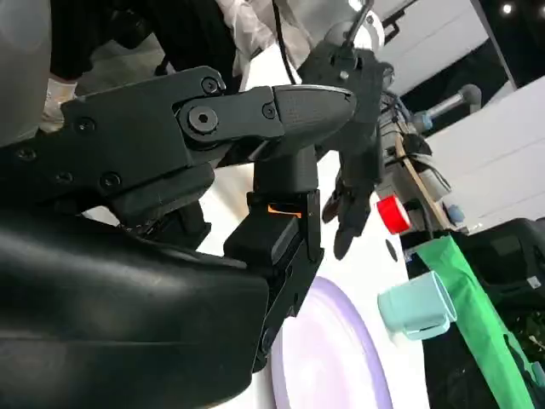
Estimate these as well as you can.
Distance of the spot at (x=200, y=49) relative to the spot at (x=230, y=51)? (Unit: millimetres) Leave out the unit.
76
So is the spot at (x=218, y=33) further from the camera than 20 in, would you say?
yes
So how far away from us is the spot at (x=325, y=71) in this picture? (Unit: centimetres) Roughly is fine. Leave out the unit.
24
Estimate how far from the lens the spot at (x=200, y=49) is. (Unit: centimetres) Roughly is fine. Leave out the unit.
85
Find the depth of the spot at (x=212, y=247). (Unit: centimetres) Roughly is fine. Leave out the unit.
29
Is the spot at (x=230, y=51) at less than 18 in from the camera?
no
